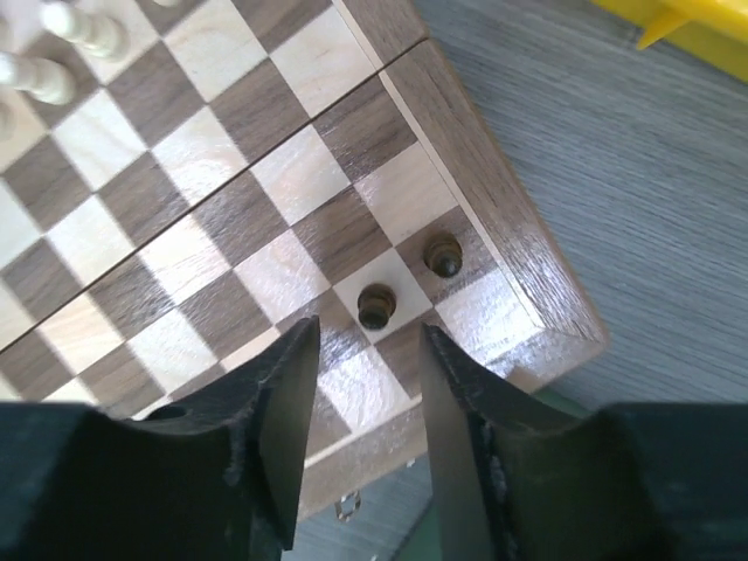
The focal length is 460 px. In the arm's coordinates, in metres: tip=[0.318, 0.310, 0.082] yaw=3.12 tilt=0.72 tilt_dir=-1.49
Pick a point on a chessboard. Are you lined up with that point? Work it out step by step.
Chessboard: at (235, 175)
Going straight down, the gripper lands at: (371, 324)
Offset right in the picture ~ -0.057 m
Offset up in the picture ~ 0.054 m
Picture right, in the arm's axes = (cos(yaw), sin(yaw)) = (cos(3.12), sin(3.12)) = (-1.000, 0.022)
Picture up, in the arm's axes = (-sin(yaw), cos(yaw)) = (-0.022, -1.000)
Move = offset right * picture right + offset up * picture up = -0.057 * (-1.000, 0.022) + 0.054 * (-0.022, -1.000) = (0.056, -0.055) m
Target = tip + move = (0.318, 0.310) + (0.056, -0.055) = (0.374, 0.255) m
Distance to move = sqrt(0.056**2 + (-0.055)**2) = 0.078 m
Lined up (within 0.02 m)? 0.078 >= 0.02, so no
